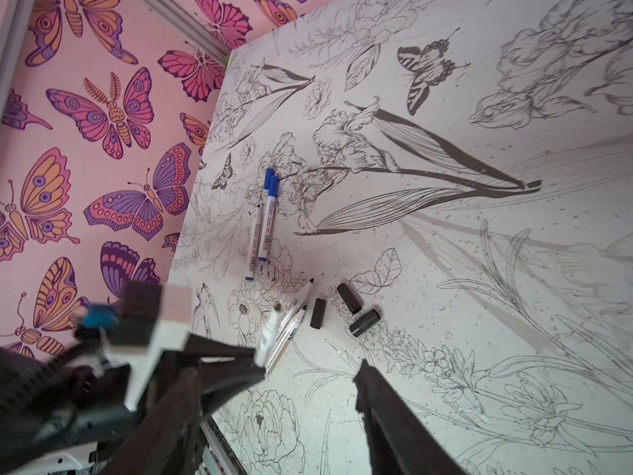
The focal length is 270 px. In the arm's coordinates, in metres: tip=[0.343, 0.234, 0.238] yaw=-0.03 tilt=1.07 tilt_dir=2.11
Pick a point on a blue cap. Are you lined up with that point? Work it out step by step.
Blue cap: at (273, 180)
Going straight down, the gripper lands at: (448, 355)
Gap right in the picture: about -0.208 m
Gap up in the picture: about 0.254 m
Picture right, in the arm's axes = (cos(yaw), sin(yaw)) = (cos(-0.03), sin(-0.03)) = (1.000, -0.030)
Picture up, in the arm's axes = (-sin(yaw), cos(yaw)) = (0.030, 1.000)
Move = gap right * picture right + gap up * picture up = -0.208 * (1.000, -0.030) + 0.254 * (0.030, 1.000) = (-0.200, 0.260) m
Target = tip + move = (0.343, 0.234) + (-0.200, 0.260) = (0.143, 0.494) m
Distance to move = sqrt((-0.200)^2 + 0.260^2) = 0.328 m
Lined up (within 0.02 m)? 0.328 >= 0.02, so no
